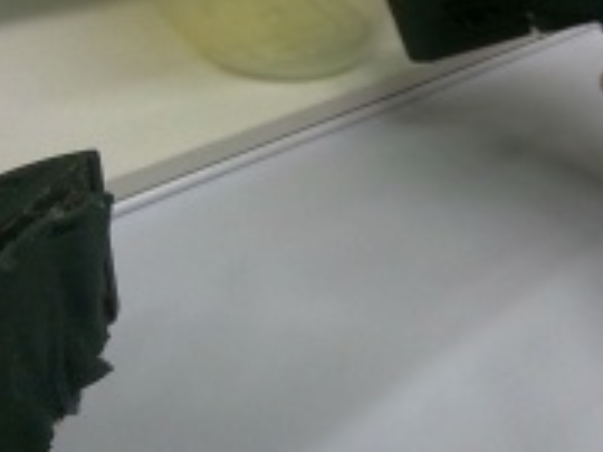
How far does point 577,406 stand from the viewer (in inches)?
7.31

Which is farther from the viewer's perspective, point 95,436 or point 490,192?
point 490,192

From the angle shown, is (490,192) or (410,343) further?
(490,192)

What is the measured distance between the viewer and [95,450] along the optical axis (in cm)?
16.6

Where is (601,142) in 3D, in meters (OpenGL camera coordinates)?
(0.114, 0.032, -0.263)

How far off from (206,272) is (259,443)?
49 millimetres

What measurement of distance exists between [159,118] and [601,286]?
0.463 feet

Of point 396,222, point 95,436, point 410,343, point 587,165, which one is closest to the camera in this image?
point 95,436

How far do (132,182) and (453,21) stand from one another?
9.9cm

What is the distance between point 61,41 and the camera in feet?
0.768

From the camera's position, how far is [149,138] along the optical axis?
211mm

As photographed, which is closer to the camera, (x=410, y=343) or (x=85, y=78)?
(x=410, y=343)

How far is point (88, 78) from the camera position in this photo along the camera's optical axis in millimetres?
224

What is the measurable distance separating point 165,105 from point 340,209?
0.060m

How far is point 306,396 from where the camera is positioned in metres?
0.179

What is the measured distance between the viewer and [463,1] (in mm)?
191

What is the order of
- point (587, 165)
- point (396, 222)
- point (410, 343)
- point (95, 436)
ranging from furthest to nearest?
point (587, 165) → point (396, 222) → point (410, 343) → point (95, 436)

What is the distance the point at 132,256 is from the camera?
201 millimetres

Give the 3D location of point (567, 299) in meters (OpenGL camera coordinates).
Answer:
(0.079, -0.022, -0.209)

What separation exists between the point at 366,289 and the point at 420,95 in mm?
94

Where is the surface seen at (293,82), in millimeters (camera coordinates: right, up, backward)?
(-2, 47, -237)

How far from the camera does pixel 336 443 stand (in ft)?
0.565

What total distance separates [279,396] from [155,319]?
0.037m
